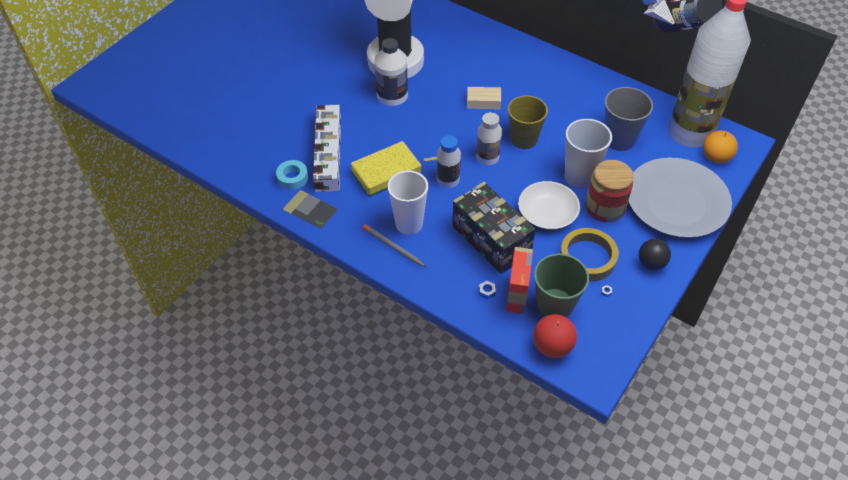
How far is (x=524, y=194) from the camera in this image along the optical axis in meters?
1.51

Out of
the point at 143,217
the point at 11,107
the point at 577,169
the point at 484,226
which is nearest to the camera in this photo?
the point at 484,226

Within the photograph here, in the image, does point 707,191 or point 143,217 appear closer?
point 707,191

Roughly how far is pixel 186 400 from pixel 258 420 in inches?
8.24

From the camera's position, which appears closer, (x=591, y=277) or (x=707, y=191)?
(x=591, y=277)

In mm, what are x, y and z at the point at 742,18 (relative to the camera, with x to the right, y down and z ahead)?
(533, -371, 1397)

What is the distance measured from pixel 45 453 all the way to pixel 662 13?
5.991 ft

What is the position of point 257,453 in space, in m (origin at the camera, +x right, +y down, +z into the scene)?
(-0.430, 0.551, 2.153)

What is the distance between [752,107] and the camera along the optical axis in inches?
68.91

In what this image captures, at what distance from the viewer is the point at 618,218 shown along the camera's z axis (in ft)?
4.87

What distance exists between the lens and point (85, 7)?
1.69 meters

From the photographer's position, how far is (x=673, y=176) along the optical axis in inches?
60.94

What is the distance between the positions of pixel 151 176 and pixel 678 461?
1520 millimetres

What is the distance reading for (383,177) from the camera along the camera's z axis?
5.001 feet

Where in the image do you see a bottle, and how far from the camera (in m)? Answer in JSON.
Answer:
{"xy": [489, 140], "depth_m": 1.524}

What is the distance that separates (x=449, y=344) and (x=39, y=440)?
3.650 ft

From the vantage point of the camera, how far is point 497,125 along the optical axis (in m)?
1.51

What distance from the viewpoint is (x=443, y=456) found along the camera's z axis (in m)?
2.15

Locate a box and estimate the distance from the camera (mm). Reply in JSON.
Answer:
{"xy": [327, 148], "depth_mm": 1555}
